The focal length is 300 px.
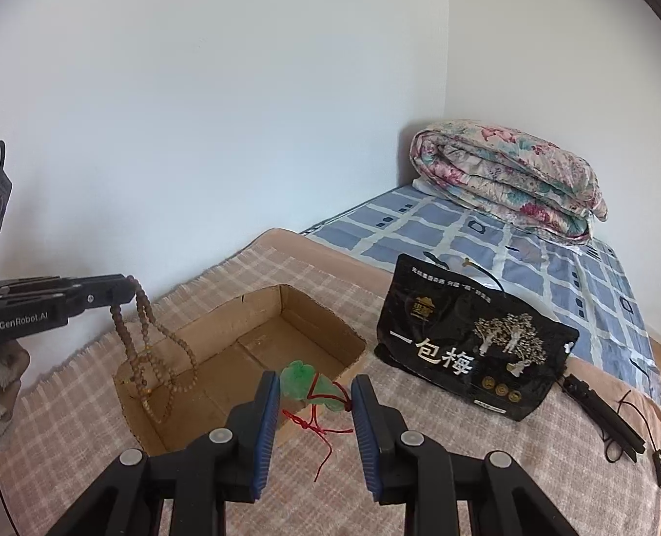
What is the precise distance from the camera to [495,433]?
11.25 inches

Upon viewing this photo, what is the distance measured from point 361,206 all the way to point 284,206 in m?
0.322

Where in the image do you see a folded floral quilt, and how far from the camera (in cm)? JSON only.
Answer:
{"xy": [509, 178], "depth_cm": 85.5}

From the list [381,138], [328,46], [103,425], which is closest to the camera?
[103,425]

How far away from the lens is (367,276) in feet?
1.781

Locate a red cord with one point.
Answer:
(314, 422)

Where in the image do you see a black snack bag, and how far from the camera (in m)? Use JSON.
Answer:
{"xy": [470, 344], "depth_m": 0.314}

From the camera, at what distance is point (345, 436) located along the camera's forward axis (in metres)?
0.288

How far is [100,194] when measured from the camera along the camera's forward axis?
1.058ft

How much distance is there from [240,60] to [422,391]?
0.593m

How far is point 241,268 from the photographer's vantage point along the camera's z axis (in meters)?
0.546

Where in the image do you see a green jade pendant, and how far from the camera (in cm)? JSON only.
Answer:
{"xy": [306, 385], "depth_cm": 12.4}

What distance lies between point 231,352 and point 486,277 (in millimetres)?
535

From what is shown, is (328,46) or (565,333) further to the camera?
(328,46)

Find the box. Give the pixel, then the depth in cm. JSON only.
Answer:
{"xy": [260, 315], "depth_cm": 41.1}

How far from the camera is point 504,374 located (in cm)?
29.2

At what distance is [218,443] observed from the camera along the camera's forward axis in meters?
0.063

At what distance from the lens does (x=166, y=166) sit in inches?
15.75

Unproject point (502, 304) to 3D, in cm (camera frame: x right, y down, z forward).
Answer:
(18.3, 3.4, 28.0)

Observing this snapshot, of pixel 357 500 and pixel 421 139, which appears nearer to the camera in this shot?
pixel 357 500

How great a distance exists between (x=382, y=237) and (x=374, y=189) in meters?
0.320

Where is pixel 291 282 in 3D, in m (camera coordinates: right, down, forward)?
(-0.068, 0.024, 0.520)
